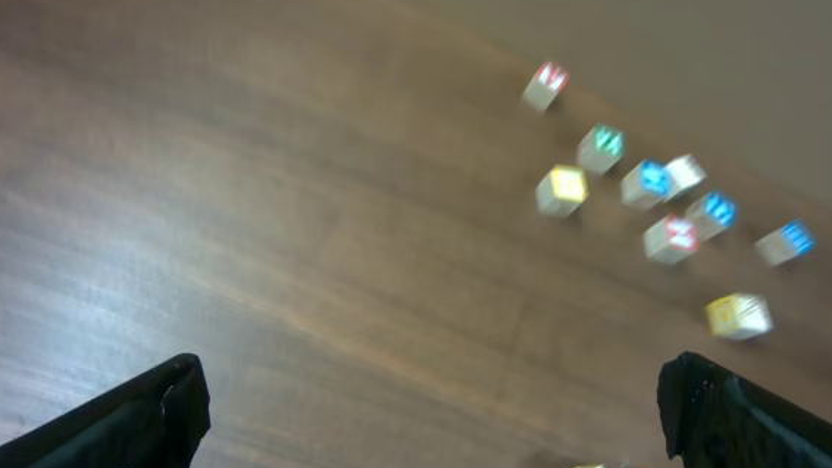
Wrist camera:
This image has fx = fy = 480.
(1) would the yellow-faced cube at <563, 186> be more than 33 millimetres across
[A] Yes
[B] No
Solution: [A]
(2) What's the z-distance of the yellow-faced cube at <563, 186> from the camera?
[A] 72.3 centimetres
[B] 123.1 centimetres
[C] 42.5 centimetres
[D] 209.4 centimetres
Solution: [C]
